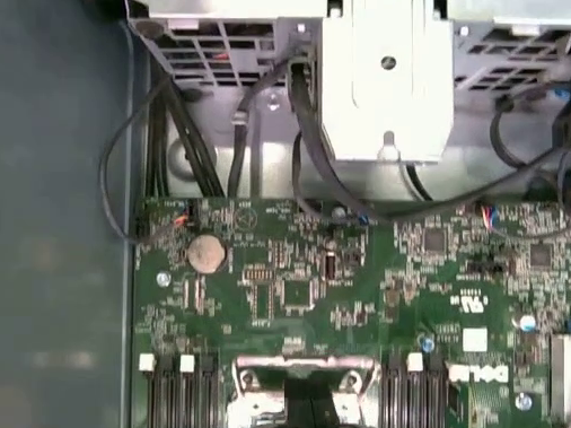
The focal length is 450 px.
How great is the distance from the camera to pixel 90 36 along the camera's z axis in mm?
189

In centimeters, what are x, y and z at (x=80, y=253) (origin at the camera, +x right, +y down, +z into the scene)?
(-8.4, 1.6, 18.3)

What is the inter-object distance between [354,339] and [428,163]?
0.115 m

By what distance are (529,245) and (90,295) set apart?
0.734 feet

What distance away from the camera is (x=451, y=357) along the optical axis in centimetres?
24.1

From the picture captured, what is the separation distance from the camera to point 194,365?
9.21 inches

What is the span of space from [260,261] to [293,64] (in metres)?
0.105

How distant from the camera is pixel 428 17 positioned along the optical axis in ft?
0.536

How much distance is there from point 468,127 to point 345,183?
0.259 ft

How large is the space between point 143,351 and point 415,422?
0.491 feet

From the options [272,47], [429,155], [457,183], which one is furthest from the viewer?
[457,183]

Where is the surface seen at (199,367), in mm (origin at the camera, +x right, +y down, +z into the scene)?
(-46, 81, 236)

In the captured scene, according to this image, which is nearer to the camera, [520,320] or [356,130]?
[356,130]

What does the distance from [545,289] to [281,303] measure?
0.143m

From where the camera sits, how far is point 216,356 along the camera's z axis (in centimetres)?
23.6

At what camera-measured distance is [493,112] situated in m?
0.260

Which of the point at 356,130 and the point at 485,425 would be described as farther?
the point at 485,425

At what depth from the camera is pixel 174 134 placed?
10.23 inches

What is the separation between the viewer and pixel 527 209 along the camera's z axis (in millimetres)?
244

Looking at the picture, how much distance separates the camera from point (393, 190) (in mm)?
257

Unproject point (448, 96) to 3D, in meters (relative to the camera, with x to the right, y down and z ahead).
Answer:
(0.059, -0.043, 0.163)

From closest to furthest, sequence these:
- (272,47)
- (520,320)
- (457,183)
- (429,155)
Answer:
(429,155) < (272,47) < (520,320) < (457,183)

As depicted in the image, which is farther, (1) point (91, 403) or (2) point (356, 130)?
(1) point (91, 403)
